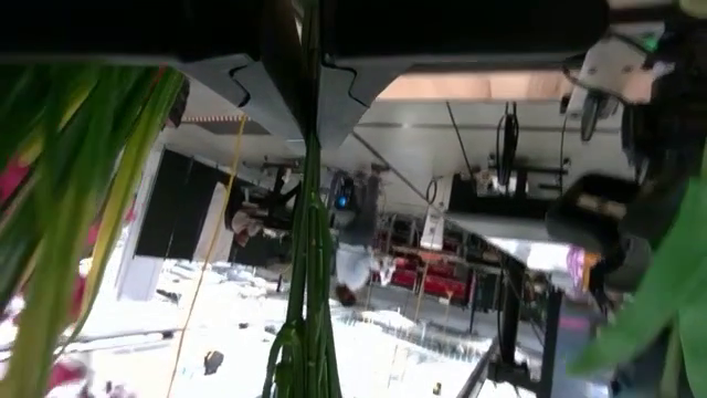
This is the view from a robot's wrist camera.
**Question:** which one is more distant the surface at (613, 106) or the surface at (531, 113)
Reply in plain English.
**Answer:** It would be the surface at (531, 113).

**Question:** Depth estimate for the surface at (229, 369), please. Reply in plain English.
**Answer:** Somewhere near 4.57 m.

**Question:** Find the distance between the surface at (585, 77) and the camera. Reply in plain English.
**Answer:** I'd estimate 0.40 m.

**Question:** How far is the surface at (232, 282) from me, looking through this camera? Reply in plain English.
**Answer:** Close to 4.87 m.

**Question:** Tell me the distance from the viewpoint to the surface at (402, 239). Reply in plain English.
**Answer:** About 5.35 m.

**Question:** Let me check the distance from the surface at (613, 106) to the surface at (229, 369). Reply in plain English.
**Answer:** 5.10 m or so.

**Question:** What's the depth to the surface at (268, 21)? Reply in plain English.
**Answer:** It's roughly 0.06 m from the lens.

